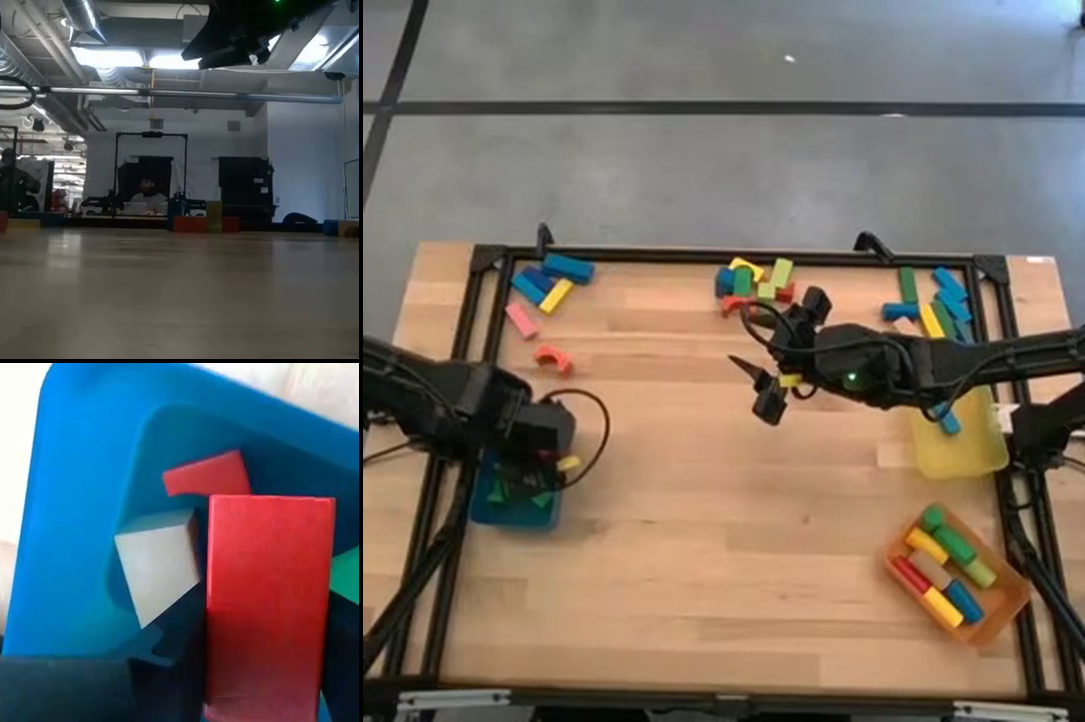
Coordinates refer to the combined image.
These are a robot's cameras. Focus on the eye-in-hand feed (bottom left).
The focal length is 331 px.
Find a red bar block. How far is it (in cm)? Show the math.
Position in the image: (269, 589)
Edge pixels: (206, 607), (327, 611)
Span in pixels = √((327 − 206)² + (611 − 607)²) = 121 px
Physical span ≈ 2.9 cm
Depth = focal length × physical span ÷ span in pixels = 331 × 2.9 ÷ 121 = 7.9 cm
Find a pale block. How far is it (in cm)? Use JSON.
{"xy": [157, 563], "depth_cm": 12.8}
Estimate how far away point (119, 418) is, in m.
0.139
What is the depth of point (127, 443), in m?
0.143
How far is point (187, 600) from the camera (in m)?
0.088
